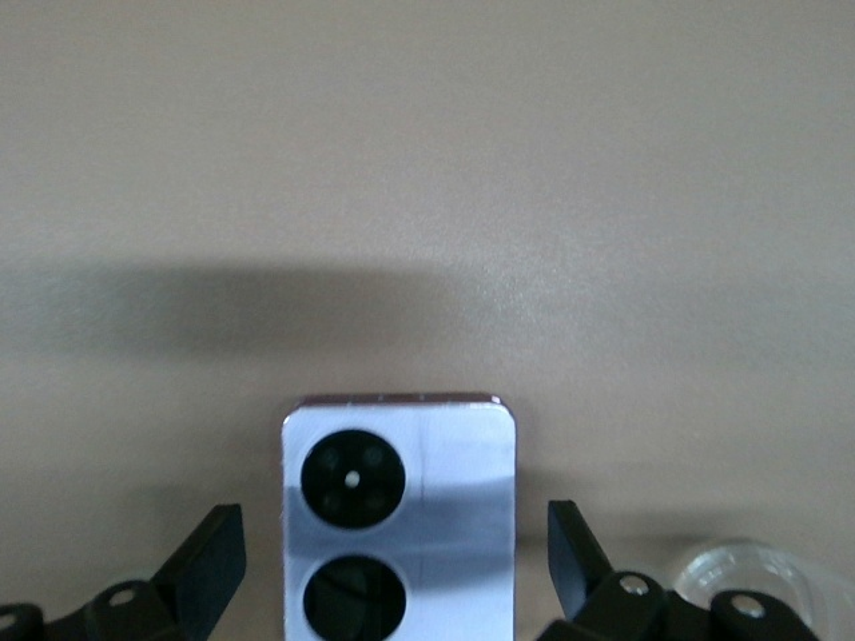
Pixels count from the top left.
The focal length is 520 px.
- Gripper-to-phone alignment offset, please. (Unit: millimetres) Roughly is fine. Format: JSON Positive means left and up.
- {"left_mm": -1, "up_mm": 6}
